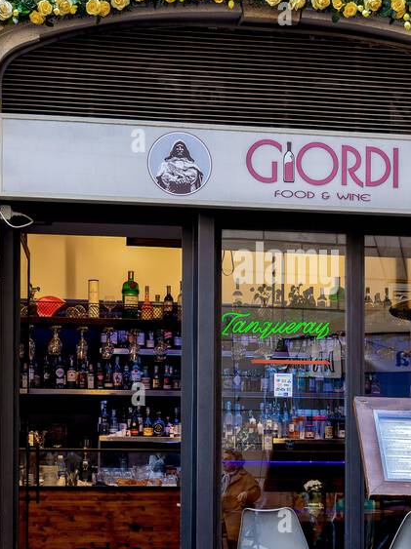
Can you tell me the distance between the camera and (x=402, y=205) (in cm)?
788

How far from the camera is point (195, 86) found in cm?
783

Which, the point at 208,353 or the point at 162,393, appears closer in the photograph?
the point at 208,353

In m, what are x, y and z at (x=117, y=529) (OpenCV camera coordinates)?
(-0.66, 1.91, 10.46)

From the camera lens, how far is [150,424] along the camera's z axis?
33.2 ft

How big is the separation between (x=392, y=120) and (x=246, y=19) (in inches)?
40.1

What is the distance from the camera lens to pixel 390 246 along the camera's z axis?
8.15 metres

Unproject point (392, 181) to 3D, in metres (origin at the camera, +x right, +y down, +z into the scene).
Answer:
(1.06, -0.53, 7.89)

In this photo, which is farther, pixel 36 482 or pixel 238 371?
pixel 36 482

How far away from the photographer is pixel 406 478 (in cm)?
681

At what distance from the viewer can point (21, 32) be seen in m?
7.60

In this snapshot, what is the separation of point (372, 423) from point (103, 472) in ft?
12.4

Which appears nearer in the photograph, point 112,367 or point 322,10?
point 322,10

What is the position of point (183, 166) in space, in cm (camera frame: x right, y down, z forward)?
(-12, -59, 766)

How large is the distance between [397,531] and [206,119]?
262 centimetres

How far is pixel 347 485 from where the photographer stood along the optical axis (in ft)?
26.3

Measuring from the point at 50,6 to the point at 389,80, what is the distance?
1990mm

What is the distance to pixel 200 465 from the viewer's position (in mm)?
7784

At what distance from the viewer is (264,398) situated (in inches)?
316

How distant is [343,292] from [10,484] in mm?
2185

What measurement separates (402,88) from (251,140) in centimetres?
99
